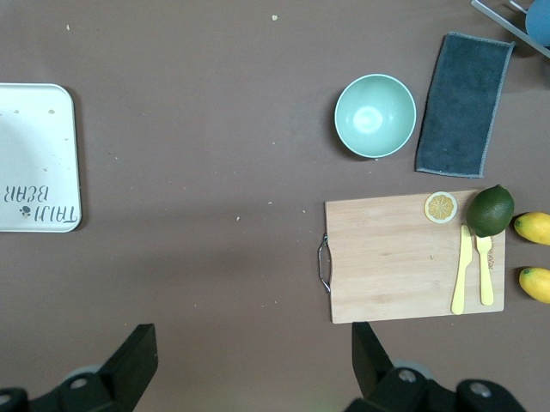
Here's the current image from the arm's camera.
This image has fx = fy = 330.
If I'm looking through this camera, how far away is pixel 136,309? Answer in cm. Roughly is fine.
Approx. 64 cm
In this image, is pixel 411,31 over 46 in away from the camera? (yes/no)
No
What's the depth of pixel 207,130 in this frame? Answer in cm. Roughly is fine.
Approx. 59 cm
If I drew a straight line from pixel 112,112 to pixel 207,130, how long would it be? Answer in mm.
Approx. 173 mm
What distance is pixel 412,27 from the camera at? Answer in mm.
Approx. 565 mm
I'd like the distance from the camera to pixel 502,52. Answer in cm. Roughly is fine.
Approx. 56 cm
